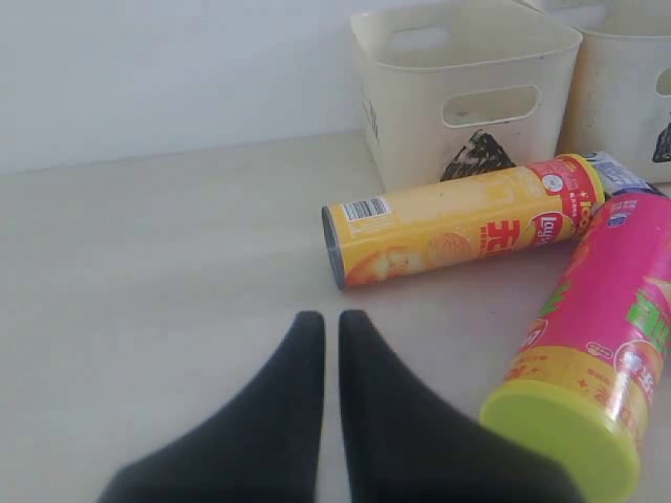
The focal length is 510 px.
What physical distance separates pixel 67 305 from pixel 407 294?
283 mm

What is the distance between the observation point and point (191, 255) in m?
0.481

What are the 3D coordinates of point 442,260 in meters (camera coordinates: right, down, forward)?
(0.084, 0.025, 0.396)

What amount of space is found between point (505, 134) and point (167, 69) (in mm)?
402

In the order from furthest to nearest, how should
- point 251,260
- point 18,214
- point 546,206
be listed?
point 18,214 > point 251,260 > point 546,206

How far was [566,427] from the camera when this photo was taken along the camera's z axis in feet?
0.776

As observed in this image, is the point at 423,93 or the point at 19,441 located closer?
the point at 19,441

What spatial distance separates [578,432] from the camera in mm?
234

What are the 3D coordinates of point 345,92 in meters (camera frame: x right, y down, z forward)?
(0.015, -0.173, 0.659)

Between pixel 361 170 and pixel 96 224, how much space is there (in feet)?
0.950

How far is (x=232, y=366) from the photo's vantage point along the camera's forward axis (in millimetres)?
361

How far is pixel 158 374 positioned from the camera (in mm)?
362

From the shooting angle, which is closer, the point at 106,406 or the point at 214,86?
the point at 106,406

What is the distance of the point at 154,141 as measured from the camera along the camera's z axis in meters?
0.669

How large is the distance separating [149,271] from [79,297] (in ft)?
0.194

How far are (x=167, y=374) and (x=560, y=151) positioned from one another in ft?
1.372

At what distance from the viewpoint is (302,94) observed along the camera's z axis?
653 millimetres

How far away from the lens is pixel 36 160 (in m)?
0.668

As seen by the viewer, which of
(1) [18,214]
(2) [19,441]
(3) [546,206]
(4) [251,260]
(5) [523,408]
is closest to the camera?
(5) [523,408]

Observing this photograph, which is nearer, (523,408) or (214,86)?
(523,408)

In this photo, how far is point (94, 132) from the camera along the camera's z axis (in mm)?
654

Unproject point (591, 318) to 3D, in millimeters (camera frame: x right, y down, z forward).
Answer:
(137, 47, 275)

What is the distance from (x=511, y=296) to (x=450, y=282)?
4.6 centimetres
